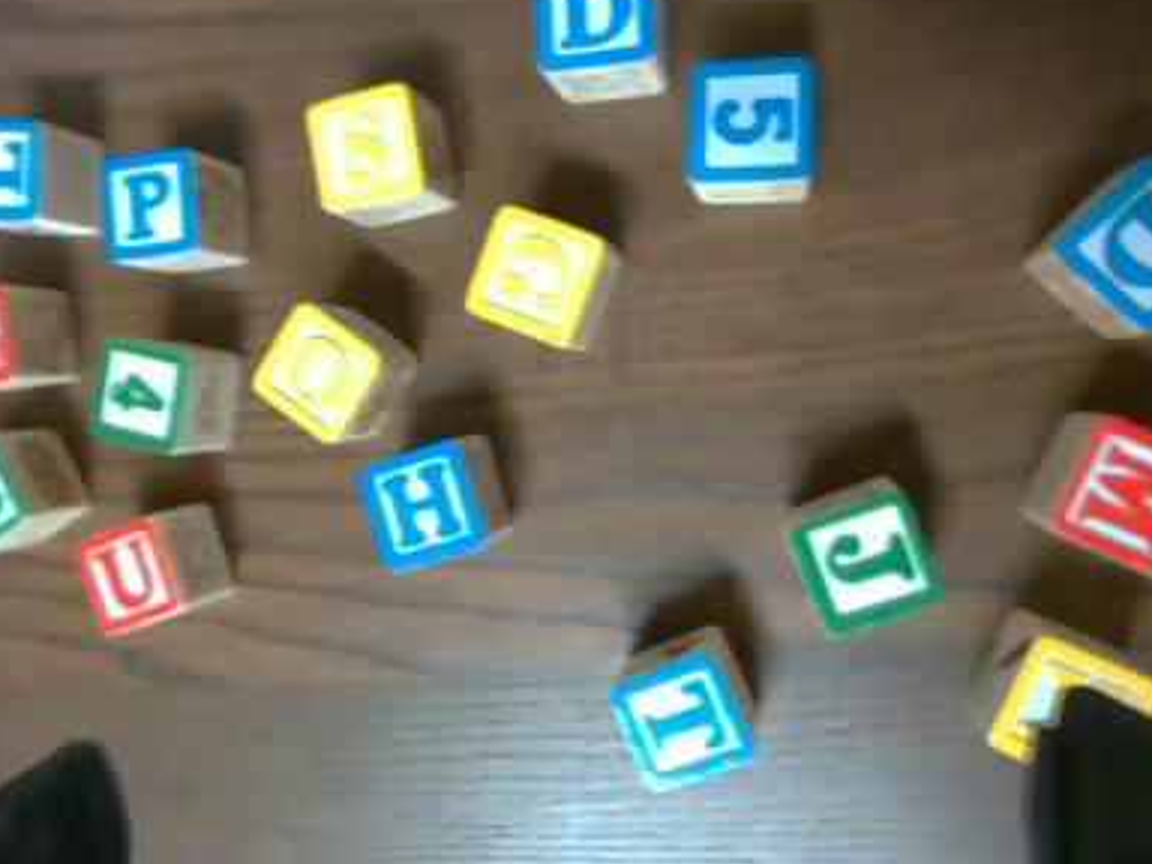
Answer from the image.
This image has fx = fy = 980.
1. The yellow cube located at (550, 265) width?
About 3.6 cm.
